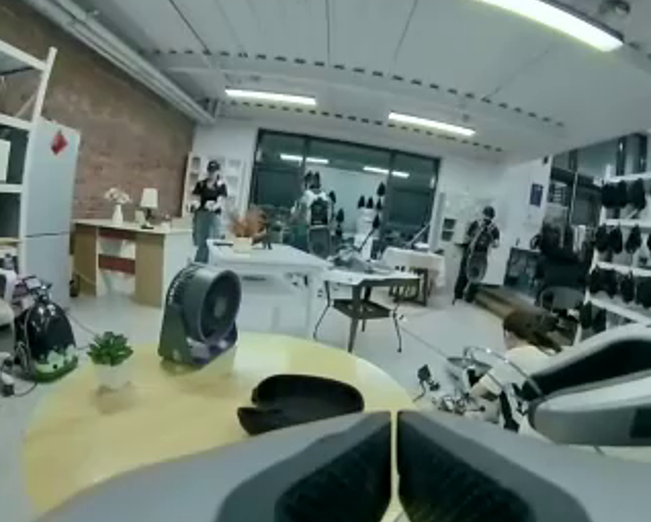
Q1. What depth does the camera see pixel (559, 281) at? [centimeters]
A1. 289

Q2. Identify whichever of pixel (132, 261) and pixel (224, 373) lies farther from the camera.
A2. pixel (132, 261)

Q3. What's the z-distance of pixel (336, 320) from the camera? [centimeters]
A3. 311

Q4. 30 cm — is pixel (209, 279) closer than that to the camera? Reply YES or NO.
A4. NO

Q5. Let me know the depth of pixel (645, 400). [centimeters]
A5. 9

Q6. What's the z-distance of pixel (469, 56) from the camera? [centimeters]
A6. 253

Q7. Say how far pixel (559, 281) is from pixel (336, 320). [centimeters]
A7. 259

